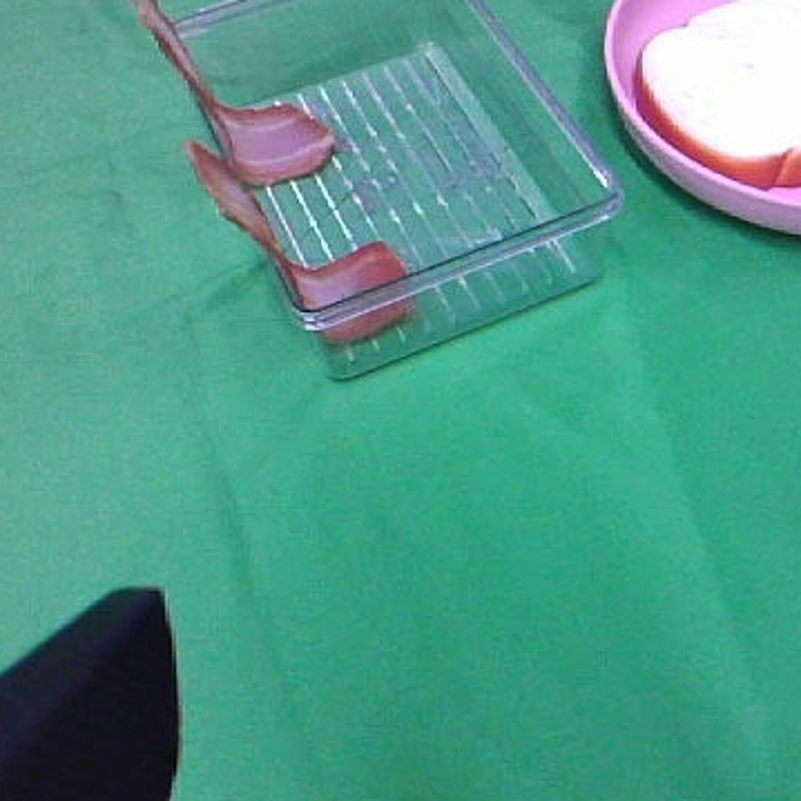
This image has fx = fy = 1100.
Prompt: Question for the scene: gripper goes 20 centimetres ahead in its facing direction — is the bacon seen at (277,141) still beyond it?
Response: yes

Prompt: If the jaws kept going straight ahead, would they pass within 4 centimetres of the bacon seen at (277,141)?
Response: no

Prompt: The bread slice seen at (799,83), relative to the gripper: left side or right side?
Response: right

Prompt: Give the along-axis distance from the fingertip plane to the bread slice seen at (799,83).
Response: approx. 38.5 centimetres

